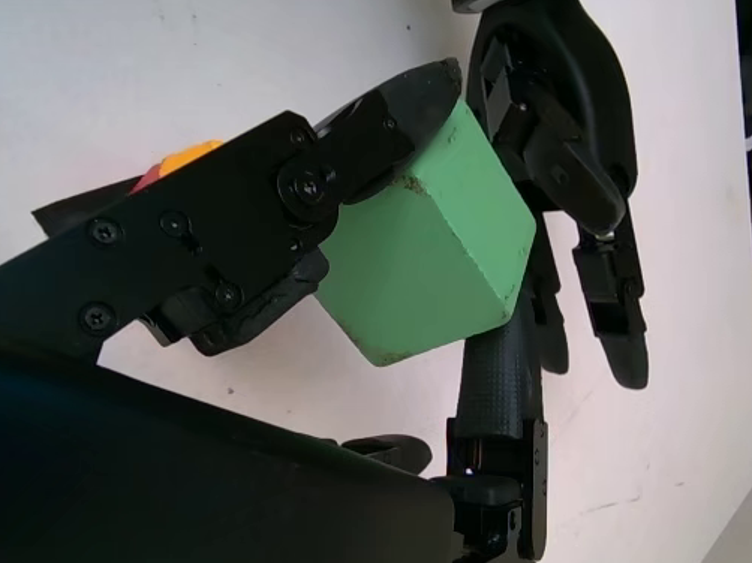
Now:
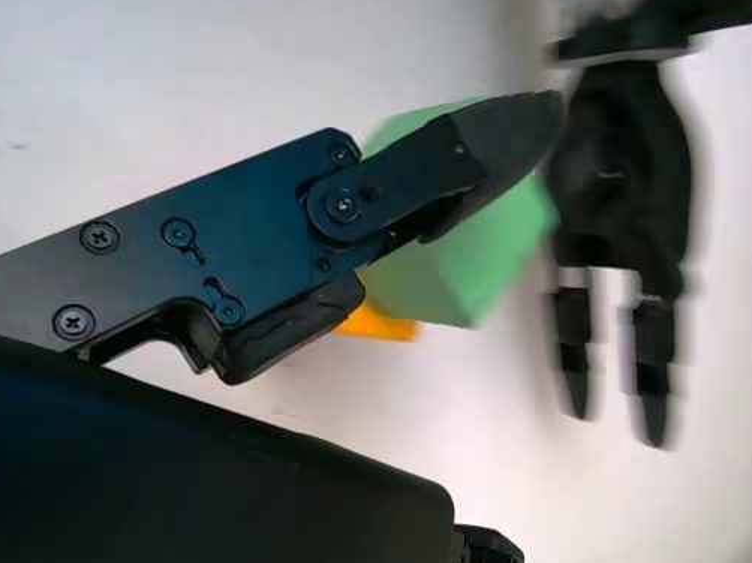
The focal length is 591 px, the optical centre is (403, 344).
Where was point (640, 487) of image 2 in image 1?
[638, 429]
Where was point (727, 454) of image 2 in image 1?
[727, 387]
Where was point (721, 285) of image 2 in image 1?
[696, 214]
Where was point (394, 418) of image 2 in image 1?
[361, 383]
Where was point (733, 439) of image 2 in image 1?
[731, 371]
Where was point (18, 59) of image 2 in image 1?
out of view
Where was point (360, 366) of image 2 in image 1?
[315, 333]
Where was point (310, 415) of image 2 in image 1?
[269, 388]
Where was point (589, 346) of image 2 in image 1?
[555, 288]
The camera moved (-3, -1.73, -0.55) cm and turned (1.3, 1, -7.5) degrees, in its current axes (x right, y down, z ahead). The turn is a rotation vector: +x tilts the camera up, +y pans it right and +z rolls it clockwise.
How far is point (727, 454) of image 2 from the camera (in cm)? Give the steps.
Same point in image 1: (727, 387)
Lens distortion: small
Corrected for the turn = (727, 387) rotated by (-1.3, -1, 7.5) degrees = (705, 441)
Disparity in x = 705 - 727 = -22 px
Pixels from centre = 705 - 403 = 302 px
Depth = (focal length * move right - pixels from centre * move ahead) / disparity = (591 * (-3) - 302 * (-0.55)) / (-22) = (-1773 - (-166.1)) / (-22) = -1606.9 / (-22) = 73.0 cm
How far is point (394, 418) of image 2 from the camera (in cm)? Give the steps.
Same point in image 1: (361, 383)
Lens distortion: small
Corrected for the turn = (361, 383) rotated by (-1.3, -1, 7.5) degrees = (345, 390)
Disparity in x = 345 - 394 = -49 px
Pixels from centre = 345 - 403 = -58 px
Depth = (focal length * move right - pixels from centre * move ahead) / disparity = (591 * (-3) - (-58) * (-0.55)) / (-49) = (-1773 - 31.9) / (-49) = -1804.9 / (-49) = 36.8 cm
